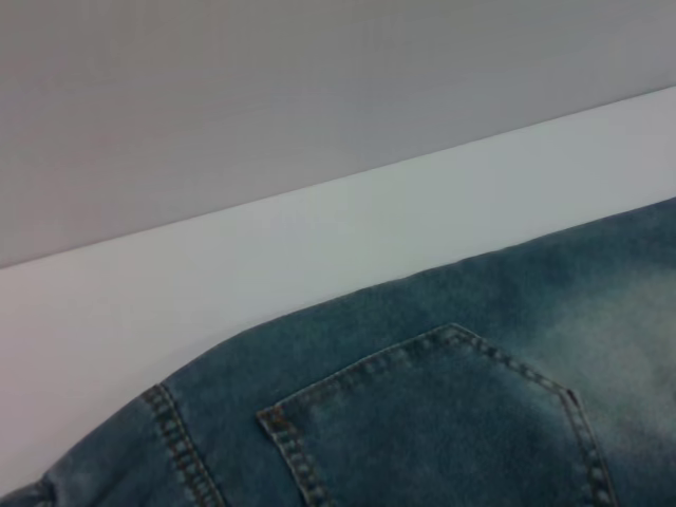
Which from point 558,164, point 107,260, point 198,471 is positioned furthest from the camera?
point 558,164

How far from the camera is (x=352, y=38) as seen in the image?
1.127 feet

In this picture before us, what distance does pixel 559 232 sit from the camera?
0.363 metres

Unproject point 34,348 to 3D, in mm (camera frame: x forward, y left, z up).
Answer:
(310, 141, -44)

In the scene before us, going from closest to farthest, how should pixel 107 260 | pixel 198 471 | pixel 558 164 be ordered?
pixel 198 471 → pixel 107 260 → pixel 558 164

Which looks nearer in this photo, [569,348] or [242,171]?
[569,348]

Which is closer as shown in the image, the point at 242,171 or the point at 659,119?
the point at 242,171

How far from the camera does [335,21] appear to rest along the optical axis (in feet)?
1.091

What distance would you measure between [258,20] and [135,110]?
7.4cm

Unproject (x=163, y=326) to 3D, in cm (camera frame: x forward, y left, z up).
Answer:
(32.0, 8.3, -3.6)

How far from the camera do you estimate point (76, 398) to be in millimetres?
291

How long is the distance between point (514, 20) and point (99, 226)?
26.7 cm

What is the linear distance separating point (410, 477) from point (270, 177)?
0.643 ft

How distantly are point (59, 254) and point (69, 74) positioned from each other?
10.7cm

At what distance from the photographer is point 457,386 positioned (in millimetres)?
291

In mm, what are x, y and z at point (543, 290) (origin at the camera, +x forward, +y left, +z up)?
(332, -109, -18)

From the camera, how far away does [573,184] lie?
16.09 inches

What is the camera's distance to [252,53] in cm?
32.4

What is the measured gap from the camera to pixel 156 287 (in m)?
0.339

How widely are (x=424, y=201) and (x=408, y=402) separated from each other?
150 millimetres

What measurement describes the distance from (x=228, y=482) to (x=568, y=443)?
0.466 feet

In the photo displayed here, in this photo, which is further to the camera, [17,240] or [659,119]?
[659,119]

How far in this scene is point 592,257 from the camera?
13.71 inches
